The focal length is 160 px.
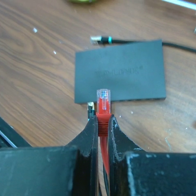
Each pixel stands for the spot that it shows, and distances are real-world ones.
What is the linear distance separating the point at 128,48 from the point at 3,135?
13.24 inches

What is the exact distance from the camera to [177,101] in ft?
0.855

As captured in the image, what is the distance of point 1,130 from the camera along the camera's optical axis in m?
0.381

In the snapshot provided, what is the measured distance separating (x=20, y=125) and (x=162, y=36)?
34.5cm

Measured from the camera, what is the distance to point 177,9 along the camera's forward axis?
28.6 centimetres

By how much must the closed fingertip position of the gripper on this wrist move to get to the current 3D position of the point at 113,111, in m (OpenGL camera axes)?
(0.024, -0.005, -0.145)

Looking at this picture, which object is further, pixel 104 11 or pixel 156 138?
pixel 104 11

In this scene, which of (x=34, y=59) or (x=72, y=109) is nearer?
(x=72, y=109)

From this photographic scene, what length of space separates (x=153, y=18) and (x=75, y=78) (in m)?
0.184

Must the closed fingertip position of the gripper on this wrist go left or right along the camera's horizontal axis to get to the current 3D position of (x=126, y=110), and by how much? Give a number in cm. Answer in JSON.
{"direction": "right", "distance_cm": 4.7}

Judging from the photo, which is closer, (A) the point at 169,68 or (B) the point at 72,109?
(A) the point at 169,68

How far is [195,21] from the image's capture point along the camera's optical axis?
0.891ft

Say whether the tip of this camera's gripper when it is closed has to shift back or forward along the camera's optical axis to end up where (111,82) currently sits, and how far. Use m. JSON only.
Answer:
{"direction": "forward", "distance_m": 0.129}

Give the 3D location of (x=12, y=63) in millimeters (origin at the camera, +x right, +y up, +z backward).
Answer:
(-207, 83, -398)

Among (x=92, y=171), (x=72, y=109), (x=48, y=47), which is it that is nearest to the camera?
(x=92, y=171)

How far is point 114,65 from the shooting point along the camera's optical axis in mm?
282

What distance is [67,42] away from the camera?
0.353 meters

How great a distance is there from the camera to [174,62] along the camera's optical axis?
0.894ft

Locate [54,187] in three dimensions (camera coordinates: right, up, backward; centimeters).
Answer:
(-0.8, -1.6, -2.9)

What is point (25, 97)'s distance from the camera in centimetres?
36.7

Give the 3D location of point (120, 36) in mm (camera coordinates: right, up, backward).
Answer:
(45, 120, -314)

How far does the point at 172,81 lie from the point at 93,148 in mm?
237

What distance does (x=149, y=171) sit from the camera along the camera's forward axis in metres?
0.030

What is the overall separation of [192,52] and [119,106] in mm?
154

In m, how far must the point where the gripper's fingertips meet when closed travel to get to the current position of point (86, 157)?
0.106

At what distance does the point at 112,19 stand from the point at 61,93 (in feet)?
0.601

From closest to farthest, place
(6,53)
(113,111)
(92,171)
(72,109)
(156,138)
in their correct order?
(92,171) → (156,138) → (113,111) → (72,109) → (6,53)
